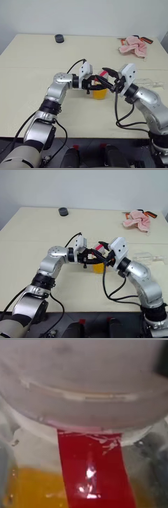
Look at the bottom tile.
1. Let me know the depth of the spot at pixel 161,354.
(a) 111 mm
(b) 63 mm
(b)
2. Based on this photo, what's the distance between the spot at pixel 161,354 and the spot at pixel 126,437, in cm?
2.0 cm
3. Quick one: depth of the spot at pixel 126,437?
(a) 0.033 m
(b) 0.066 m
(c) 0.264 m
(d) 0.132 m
(b)
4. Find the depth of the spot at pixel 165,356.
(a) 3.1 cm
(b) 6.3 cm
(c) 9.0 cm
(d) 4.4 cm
(b)
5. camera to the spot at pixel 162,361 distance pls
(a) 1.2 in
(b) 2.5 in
(b)
